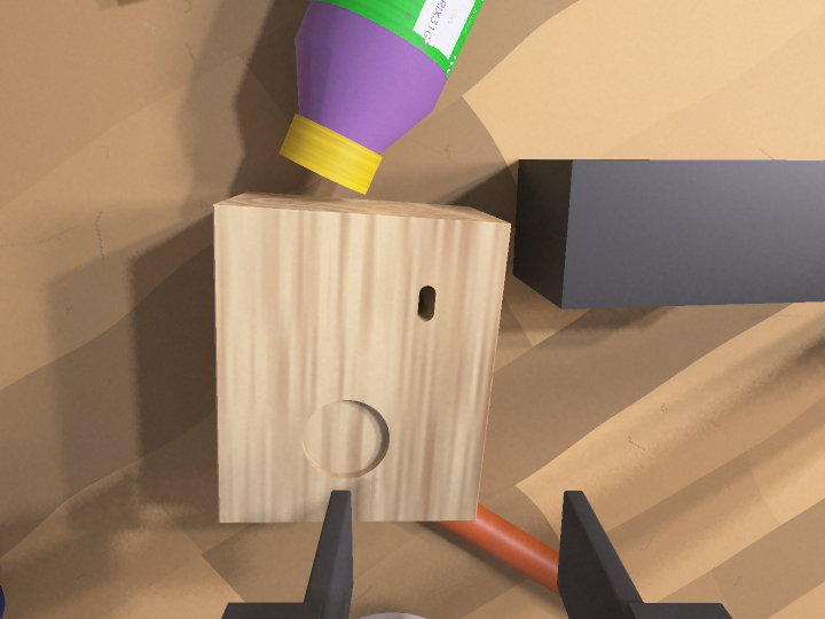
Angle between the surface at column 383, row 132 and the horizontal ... 50°
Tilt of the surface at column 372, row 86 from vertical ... 62°
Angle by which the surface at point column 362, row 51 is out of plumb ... 83°
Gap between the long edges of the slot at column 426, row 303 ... 0.5 cm
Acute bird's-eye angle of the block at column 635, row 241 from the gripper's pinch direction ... 0°
